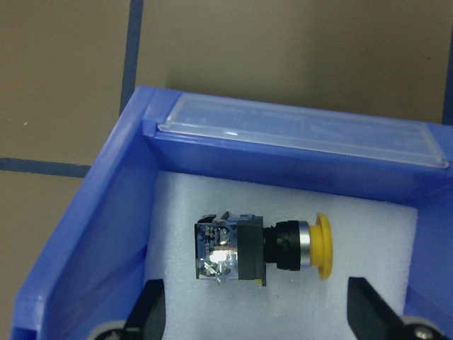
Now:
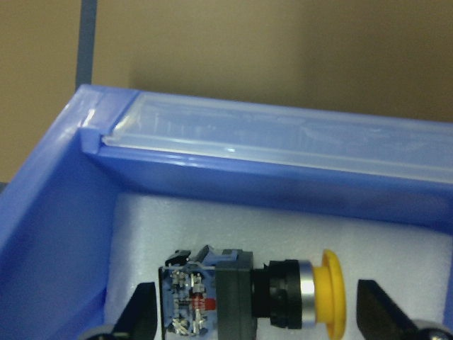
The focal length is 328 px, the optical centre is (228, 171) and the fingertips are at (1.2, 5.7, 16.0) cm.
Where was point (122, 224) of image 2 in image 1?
[162, 194]
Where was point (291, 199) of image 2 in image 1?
[294, 176]
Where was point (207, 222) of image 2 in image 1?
[228, 194]
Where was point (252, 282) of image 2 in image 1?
[264, 235]
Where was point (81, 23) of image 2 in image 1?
[127, 36]
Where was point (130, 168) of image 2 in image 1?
[174, 149]
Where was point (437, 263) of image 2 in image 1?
[405, 229]
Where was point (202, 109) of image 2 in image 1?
[229, 106]
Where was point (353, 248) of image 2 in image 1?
[340, 216]
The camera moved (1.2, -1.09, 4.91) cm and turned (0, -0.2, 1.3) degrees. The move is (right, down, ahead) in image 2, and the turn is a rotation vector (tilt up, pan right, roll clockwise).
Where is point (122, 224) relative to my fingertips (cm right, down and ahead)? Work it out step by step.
Match in image 1: (162, 194)
Lens distortion: small
Without the rotation = (162, 194) rotated by (0, 0.2, -1.3) degrees = (164, 195)
Shift in x = 164 - 122 = 42 px
Pixels from centre = 164 - 228 = -64 px
Depth = (focal length · move right - pixels from centre · move ahead) / shift = (328 · 1.2 - (-64) · 4.91) / 42 = (393.6 - (-314.24)) / 42 = 707.84 / 42 = 16.9 cm
Right of the camera = (x - centre x) · depth / focal length = (122 - 228) · 16.9 / 328 = -5.5 cm
Down from the camera = (y - centre y) · depth / focal length = (224 - 171) · 16.9 / 328 = 2.7 cm
From the fingertips = (right, down, depth) - fingertips = (-5.5, 2.7, 16.9) - (1.2, 5.7, 16.0) = (-6.7, -3.0, 0.9) cm
If I closed now, would that point be between the fingertips? no
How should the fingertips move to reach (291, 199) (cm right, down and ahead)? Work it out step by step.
Match in image 1: (294, 176)
Lens distortion: small
Without the rotation = (294, 176) rotated by (0, 0.2, -1.3) degrees = (295, 174)
Shift in y = 174 - 199 = -25 px
Pixels from centre = 174 - 171 = 3 px
Depth = (focal length · move down - pixels from centre · move ahead) / shift = (328 · (-1.09) - 3 · 4.91) / (-25) = (-357.52 - 14.73) / (-25) = -372.25 / (-25) = 14.9 cm
Right of the camera = (x - centre x) · depth / focal length = (291 - 228) · 14.9 / 328 = 2.9 cm
Down from the camera = (y - centre y) · depth / focal length = (199 - 171) · 14.9 / 328 = 1.3 cm
From the fingertips = (right, down, depth) - fingertips = (2.9, 1.3, 14.9) - (1.2, 5.7, 16.0) = (1.7, -4.4, -1.1) cm
If I closed now, would that point be between the fingertips? no
